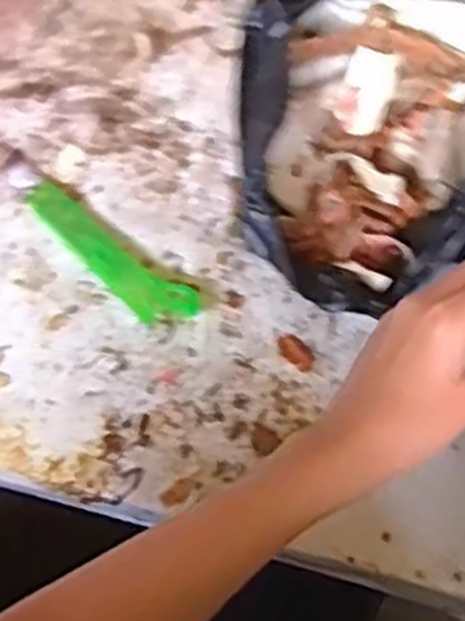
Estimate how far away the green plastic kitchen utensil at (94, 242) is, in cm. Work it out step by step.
Endpoints: (7, 169), (200, 312)
Real size ≈ 15.9 cm
Size in pixels = √((200 − 7)² + (312 − 169)²) = 240 px
Focal length ≈ 910 px
Depth = focal length × real size ÷ size in pixels = 910 × 15.9 ÷ 240 = 60.3 cm
